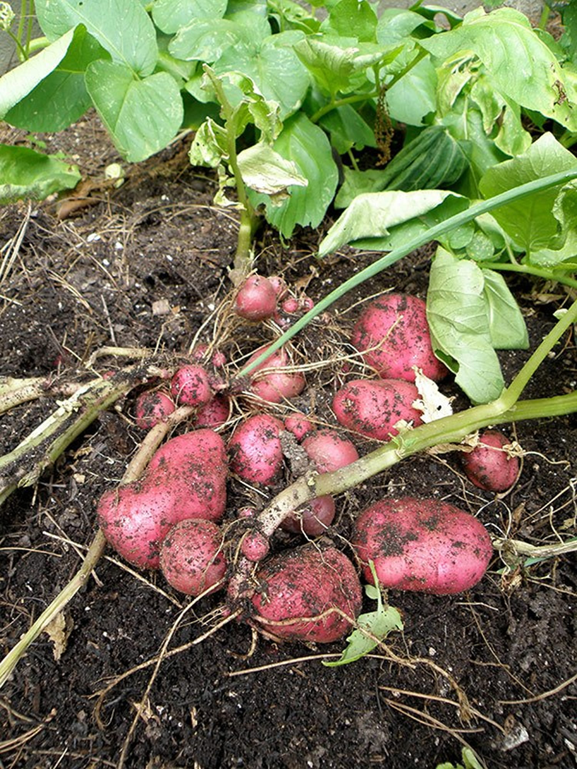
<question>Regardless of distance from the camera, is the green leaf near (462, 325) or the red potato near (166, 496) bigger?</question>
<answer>green leaf</answer>
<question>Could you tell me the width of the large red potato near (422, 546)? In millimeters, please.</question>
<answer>55</answer>
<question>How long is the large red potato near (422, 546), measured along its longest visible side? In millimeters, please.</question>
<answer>85</answer>
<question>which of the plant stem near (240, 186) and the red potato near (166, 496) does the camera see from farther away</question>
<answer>plant stem</answer>
